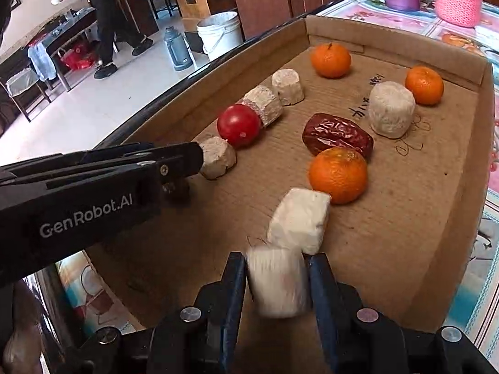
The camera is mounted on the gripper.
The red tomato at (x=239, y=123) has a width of 2.9 centimeters.
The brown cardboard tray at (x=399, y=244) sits 13.7 centimeters from the camera.
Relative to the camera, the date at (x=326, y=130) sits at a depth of 16.5 centimeters.
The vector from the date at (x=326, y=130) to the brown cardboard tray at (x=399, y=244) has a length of 7.9 centimeters.
